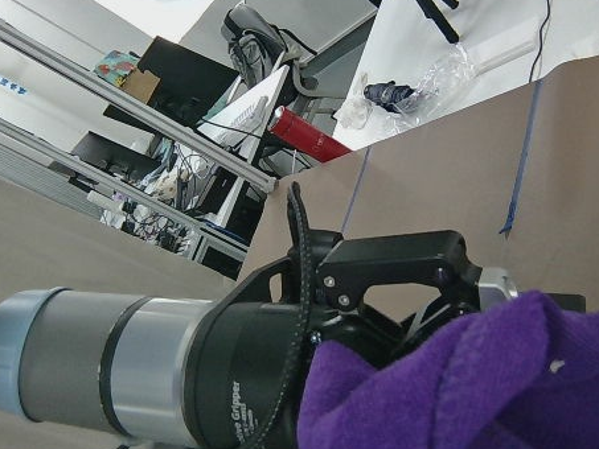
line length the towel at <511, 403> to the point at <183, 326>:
0.19m.
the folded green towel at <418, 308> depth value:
Not found.
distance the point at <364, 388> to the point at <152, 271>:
1.73m.
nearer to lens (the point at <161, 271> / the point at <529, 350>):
The point at <529, 350>.
